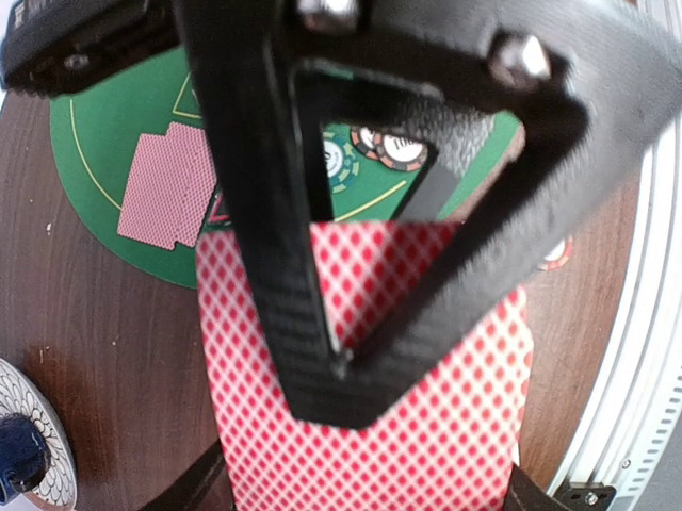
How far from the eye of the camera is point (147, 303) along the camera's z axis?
0.265 m

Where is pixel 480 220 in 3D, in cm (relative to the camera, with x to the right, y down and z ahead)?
(1.8, -0.6, 4.6)

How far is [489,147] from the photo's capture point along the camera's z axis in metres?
0.235

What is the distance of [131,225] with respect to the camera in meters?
0.260

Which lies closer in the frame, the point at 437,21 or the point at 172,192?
the point at 437,21

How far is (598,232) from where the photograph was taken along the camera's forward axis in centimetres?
23.3

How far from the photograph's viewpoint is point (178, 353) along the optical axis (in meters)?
0.265

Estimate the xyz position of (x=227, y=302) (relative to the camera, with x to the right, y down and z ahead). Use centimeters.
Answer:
(-2.3, 0.7, 6.4)

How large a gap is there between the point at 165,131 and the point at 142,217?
7.4cm

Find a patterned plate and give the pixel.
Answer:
(38,421)

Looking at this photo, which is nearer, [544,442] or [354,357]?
[354,357]

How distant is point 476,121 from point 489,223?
2.61 inches

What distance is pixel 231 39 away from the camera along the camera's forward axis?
0.107 ft

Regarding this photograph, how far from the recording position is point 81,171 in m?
0.263

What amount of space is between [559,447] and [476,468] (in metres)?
0.268

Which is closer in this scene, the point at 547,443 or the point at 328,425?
the point at 328,425

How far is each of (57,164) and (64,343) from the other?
0.592 feet

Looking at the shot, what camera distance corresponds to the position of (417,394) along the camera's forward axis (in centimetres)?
5.8
